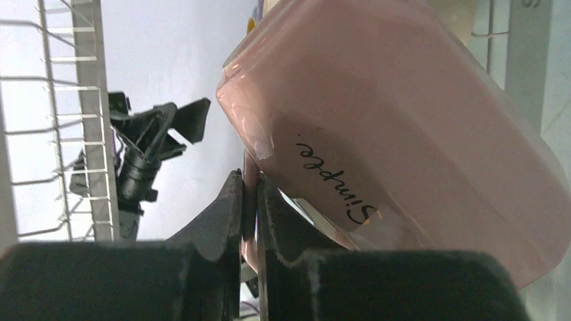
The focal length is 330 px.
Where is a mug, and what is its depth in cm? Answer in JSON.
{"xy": [395, 129], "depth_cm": 9.5}
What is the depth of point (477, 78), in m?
0.098
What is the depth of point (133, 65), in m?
0.895
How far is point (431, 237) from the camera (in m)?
0.102
